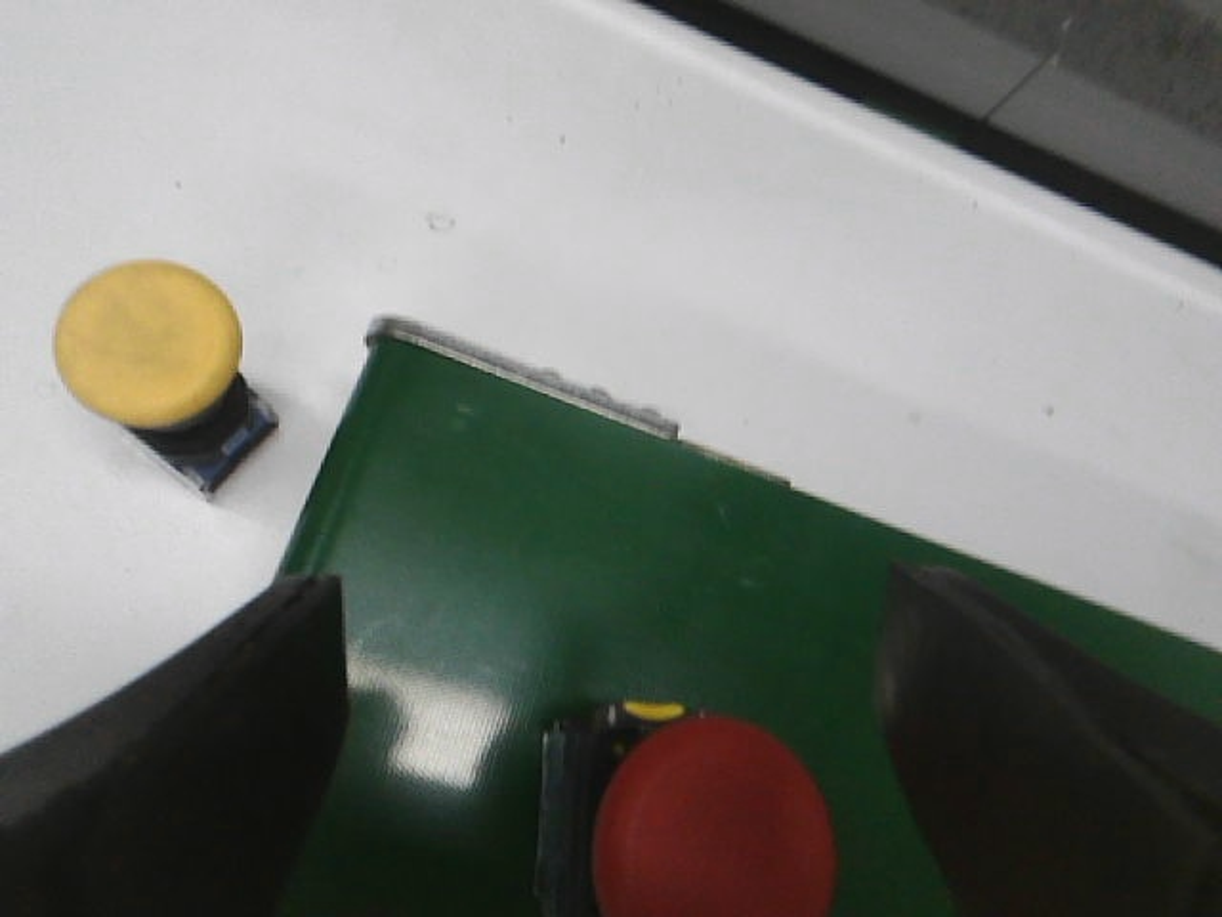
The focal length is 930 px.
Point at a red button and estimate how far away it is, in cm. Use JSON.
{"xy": [715, 826], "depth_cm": 12.5}
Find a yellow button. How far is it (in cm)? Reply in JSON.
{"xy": [149, 333], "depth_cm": 20.8}
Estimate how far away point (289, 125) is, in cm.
31.1
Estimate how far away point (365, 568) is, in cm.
21.1
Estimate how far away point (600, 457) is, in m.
0.230
